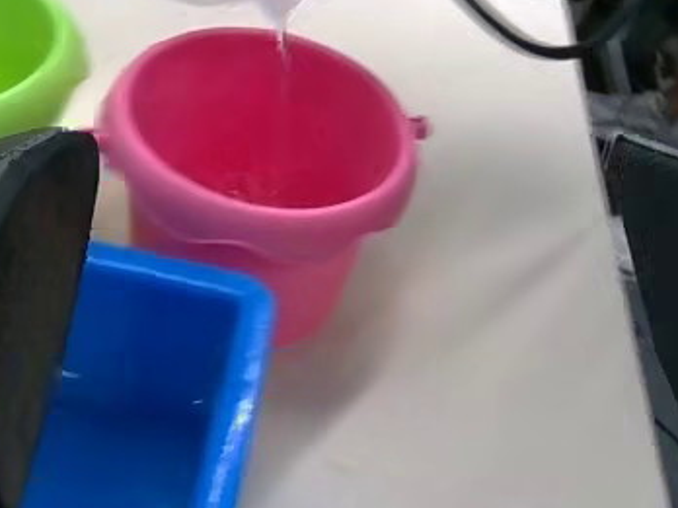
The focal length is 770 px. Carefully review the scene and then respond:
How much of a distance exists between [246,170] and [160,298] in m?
0.108

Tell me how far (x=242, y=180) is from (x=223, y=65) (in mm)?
51

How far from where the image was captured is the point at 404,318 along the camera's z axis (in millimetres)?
363

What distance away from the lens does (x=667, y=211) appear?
0.086 meters

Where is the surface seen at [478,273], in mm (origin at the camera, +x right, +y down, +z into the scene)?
(70, 9, 394)

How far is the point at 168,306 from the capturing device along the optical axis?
0.778 ft

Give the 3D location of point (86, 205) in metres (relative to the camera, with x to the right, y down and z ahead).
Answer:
(-0.031, -0.006, 0.092)

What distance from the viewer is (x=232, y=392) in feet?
0.718

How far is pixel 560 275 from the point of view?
40.7 cm

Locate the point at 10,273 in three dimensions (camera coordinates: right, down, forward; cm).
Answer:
(-2.9, 0.2, 6.7)

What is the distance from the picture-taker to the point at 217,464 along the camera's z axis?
0.204 meters

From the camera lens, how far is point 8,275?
0.066 meters

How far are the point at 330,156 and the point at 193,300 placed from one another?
125 millimetres

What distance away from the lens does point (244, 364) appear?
22.5 cm

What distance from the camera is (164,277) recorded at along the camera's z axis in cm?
23.2
